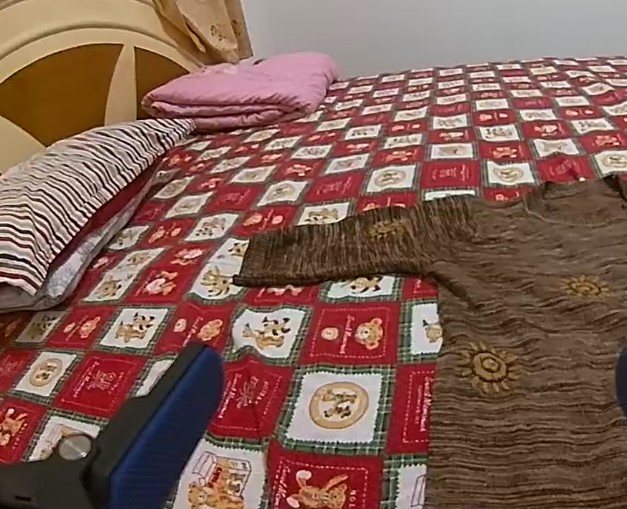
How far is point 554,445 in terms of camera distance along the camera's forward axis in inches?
11.58

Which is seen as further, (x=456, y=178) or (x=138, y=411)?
(x=456, y=178)

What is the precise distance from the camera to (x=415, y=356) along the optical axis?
1.380ft

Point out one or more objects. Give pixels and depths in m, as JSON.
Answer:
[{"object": "small brown knit sweater", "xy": [591, 343], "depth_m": 0.362}, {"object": "red checked bear-print cover", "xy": [322, 412], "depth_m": 0.392}, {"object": "folded pink blanket", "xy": [245, 93], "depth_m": 1.260}, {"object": "striped pillow", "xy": [45, 220], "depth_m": 0.622}]

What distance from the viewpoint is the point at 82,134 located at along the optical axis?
867 millimetres

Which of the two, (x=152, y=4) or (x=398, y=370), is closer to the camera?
(x=398, y=370)

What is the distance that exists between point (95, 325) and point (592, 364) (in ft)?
1.88

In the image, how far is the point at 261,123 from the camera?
4.126 ft

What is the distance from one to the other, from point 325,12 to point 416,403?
221.6cm

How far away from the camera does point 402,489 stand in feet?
1.04

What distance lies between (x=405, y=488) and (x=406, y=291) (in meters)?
0.23

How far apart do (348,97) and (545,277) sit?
3.433 feet

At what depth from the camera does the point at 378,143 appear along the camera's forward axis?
37.02 inches

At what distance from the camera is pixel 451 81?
1.28 m

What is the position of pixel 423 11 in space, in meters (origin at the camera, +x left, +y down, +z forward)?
(-0.506, -1.201, 2.059)

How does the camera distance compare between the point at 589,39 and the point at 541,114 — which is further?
the point at 589,39

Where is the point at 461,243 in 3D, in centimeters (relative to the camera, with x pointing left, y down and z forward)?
(-17.9, -1.2, 54.9)

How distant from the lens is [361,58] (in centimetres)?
224.0
